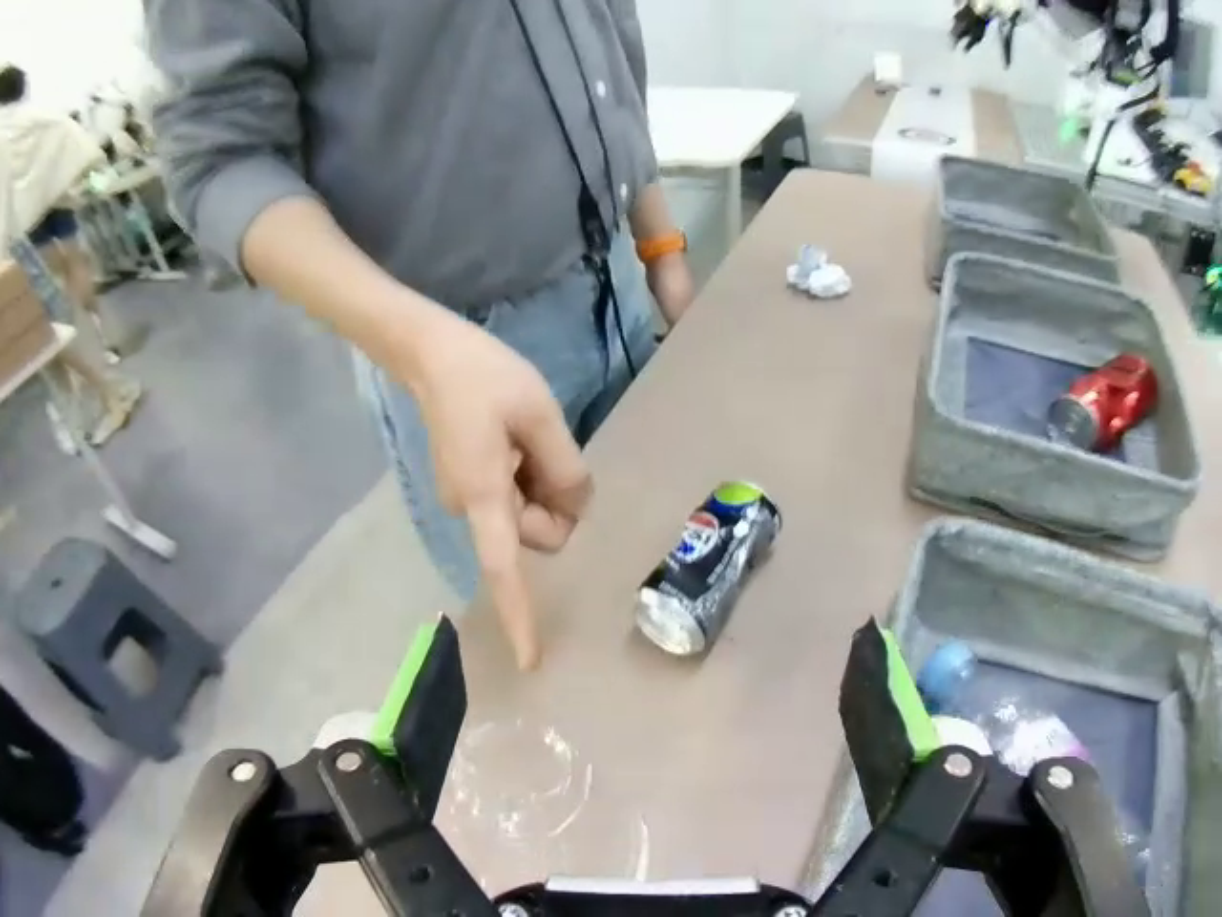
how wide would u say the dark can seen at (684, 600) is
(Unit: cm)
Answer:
4.8 cm
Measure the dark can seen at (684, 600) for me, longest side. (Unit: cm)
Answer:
It's 12.0 cm long.
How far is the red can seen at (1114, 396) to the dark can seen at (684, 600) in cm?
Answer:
40.7 cm or so.
